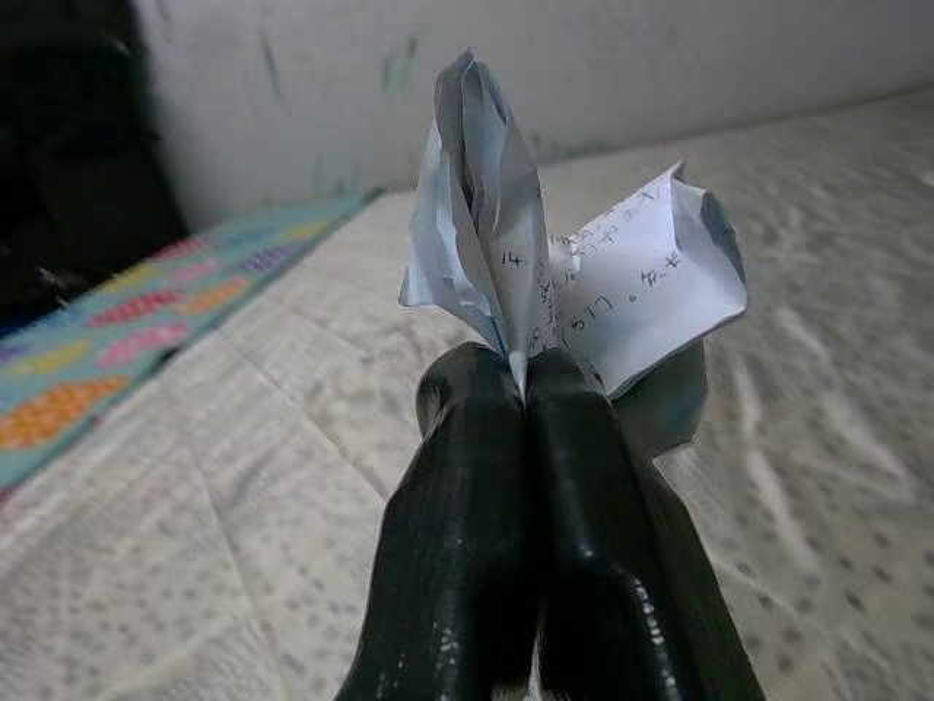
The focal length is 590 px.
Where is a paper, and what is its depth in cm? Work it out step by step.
Location: (623, 291)
Edge pixels: (419, 181), (704, 335)
Span in the image = √((704 − 419)² + (335 − 181)²) = 324 px
Real span ≈ 6.1 cm
Distance = focal length × real span ÷ span in the image = 590 × 6.1 ÷ 324 = 11.1 cm
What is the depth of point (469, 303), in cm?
10.2
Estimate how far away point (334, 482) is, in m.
0.420
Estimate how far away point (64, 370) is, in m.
0.781
